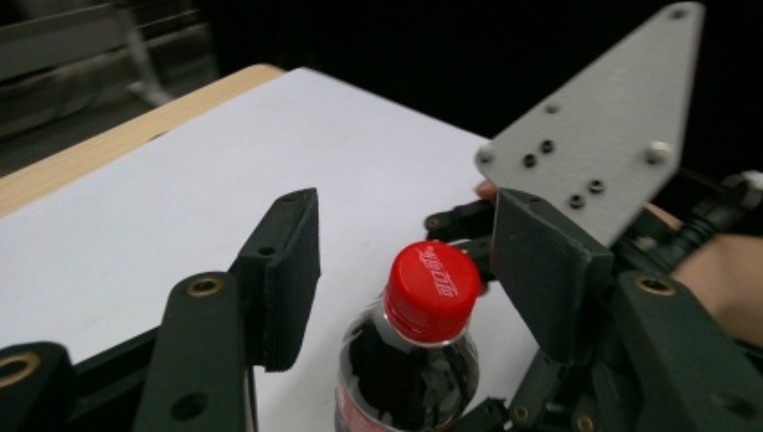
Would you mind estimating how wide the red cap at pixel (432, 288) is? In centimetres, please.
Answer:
2.8
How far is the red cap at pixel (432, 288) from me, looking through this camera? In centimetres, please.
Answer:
12.8
